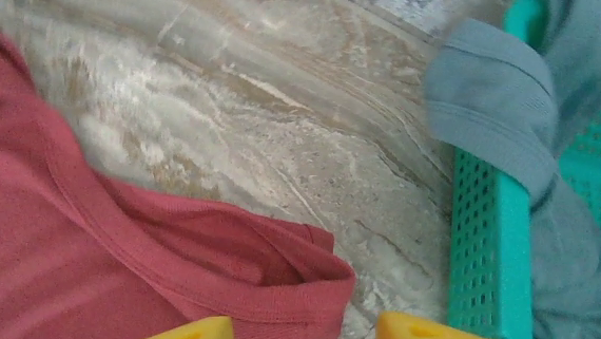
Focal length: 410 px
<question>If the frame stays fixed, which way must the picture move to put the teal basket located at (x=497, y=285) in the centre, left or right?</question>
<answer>left</answer>
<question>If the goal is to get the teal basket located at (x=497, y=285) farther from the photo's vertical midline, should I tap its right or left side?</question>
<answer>left</answer>
